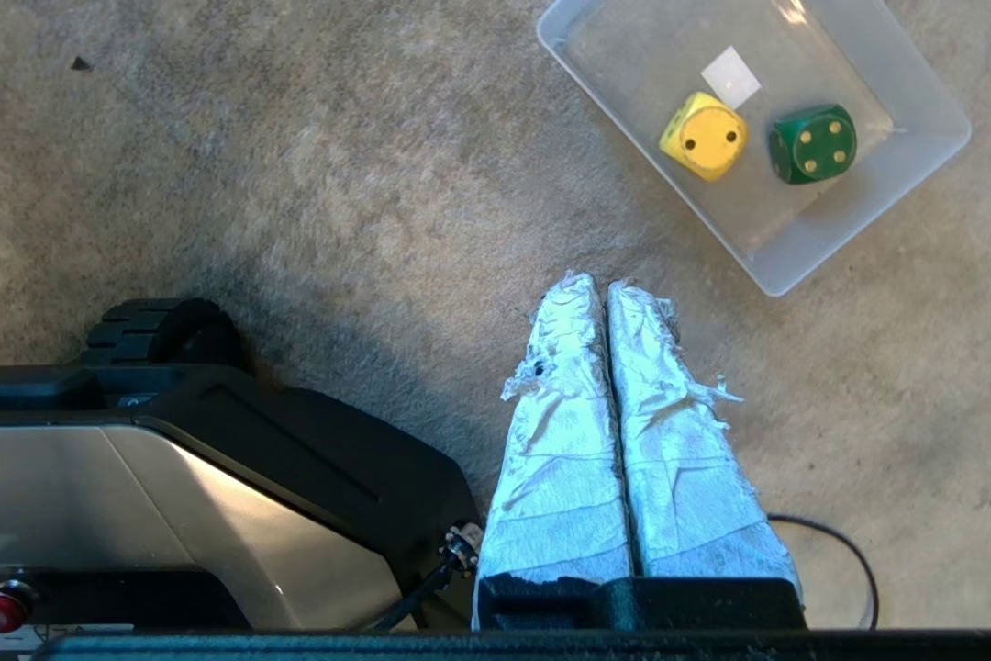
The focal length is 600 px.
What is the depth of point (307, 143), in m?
0.487
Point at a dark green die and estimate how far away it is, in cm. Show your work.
Position in the image: (813, 142)
Opposite edges: (805, 109), (822, 180)
Size in pixels = √((822 − 805)² + (180 − 109)²) = 73 px
True size ≈ 5.3 cm
Depth = focal length × true size ÷ size in pixels = 600 × 5.3 ÷ 73 = 43.6 cm
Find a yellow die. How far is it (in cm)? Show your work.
Position in the image: (703, 136)
Opposite edges: (684, 166), (727, 106)
Size in pixels = √((727 − 684)² + (166 − 106)²) = 74 px
True size ≈ 5.0 cm
Depth = focal length × true size ÷ size in pixels = 600 × 5.0 ÷ 74 = 40.5 cm
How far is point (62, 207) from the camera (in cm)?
50.9
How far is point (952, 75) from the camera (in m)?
0.462
